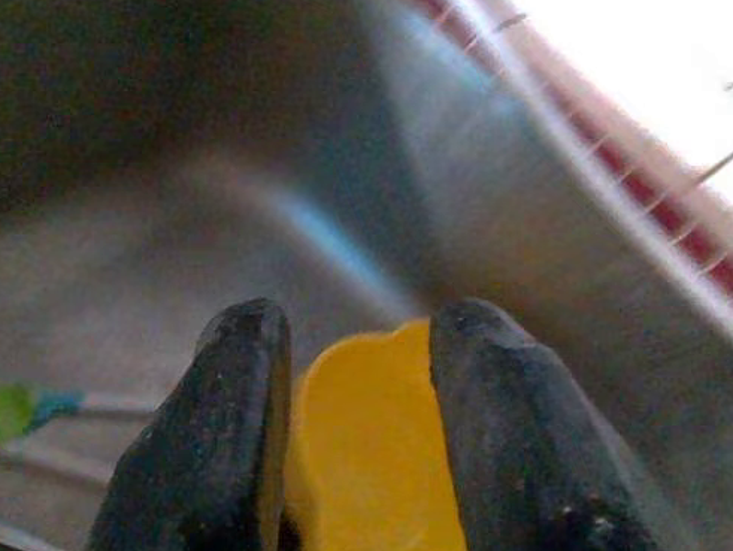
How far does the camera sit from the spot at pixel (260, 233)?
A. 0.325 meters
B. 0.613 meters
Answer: A.
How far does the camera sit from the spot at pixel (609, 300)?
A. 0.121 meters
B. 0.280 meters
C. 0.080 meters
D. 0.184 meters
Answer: B.
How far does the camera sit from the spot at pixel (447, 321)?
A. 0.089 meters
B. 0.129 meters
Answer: A.
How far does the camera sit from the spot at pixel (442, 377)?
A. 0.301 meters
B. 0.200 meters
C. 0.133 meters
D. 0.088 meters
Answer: D.
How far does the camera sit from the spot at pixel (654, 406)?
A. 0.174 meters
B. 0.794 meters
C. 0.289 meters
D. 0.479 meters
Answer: C.
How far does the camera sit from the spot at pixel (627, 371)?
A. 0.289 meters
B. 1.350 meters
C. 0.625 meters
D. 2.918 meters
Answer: A.
